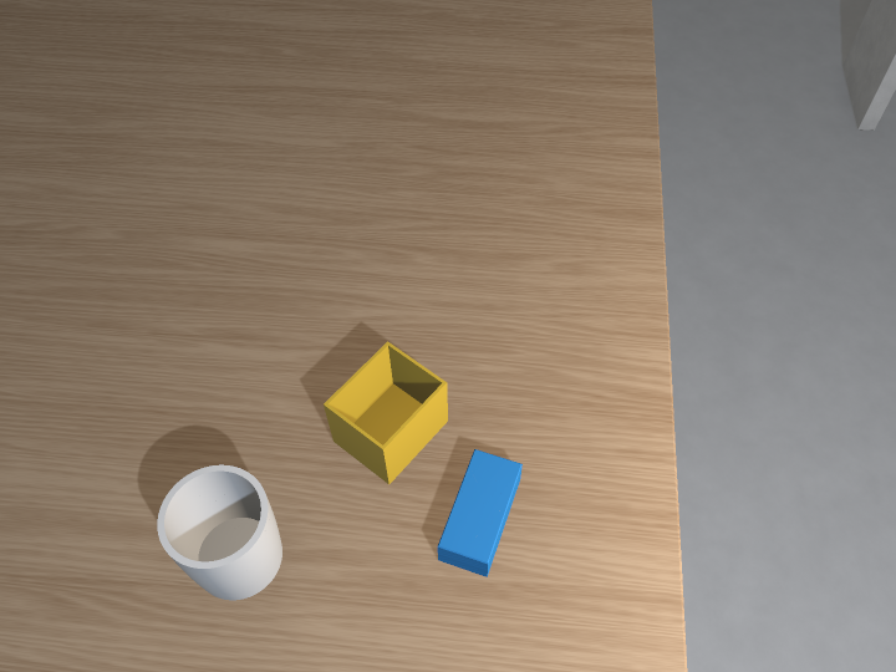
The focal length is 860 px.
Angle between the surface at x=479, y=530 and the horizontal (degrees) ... 0
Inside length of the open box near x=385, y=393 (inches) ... 2.5
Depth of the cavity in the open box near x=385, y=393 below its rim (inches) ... 2.1
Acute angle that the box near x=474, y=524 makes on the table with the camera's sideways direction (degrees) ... 70
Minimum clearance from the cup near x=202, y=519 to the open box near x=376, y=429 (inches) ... 2.8
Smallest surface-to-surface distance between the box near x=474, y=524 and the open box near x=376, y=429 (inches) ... 1.5
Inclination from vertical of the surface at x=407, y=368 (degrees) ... 0
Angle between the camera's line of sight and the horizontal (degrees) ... 56
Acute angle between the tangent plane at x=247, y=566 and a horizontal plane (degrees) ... 88
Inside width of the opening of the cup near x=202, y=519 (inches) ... 2.4
